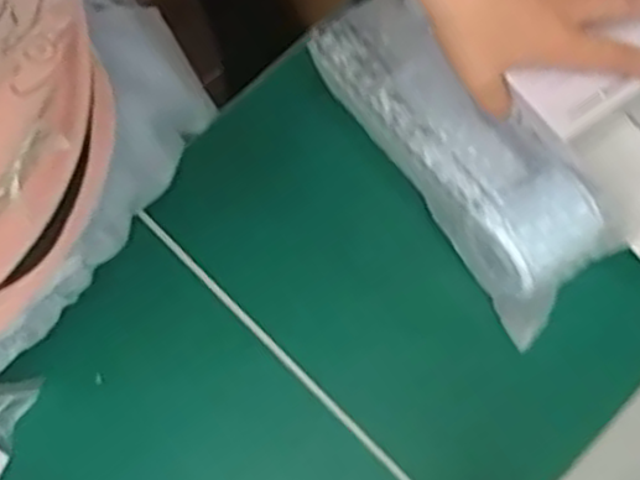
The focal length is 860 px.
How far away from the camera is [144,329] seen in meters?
0.517

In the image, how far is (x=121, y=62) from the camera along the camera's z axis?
44.7 centimetres

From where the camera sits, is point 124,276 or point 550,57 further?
point 124,276

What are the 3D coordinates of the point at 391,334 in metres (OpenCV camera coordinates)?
(0.044, 0.058, 0.528)

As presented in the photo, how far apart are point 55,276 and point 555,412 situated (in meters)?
0.285

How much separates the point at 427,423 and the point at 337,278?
4.06 inches

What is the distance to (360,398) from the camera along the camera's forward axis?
1.717 ft

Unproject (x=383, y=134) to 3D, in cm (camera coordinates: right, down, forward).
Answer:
(3.5, -5.8, 47.2)

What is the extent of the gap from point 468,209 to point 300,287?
12.8 centimetres

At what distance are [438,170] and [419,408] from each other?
149mm

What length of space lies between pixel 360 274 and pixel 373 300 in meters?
0.018

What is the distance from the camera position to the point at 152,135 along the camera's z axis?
471mm

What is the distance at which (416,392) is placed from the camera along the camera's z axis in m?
0.518

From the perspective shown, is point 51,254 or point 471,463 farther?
point 471,463

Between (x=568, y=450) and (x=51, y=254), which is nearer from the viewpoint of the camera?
(x=51, y=254)

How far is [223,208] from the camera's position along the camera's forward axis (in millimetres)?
539

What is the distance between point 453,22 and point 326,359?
21.7cm

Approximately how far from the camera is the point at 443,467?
503mm

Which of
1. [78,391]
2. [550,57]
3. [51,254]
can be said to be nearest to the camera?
[51,254]

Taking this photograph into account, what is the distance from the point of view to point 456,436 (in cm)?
50.6

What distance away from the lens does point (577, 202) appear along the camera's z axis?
1.517ft

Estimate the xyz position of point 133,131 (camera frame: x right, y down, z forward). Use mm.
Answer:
(-99, -58, 459)

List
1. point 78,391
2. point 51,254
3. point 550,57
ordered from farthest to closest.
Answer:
1. point 78,391
2. point 550,57
3. point 51,254
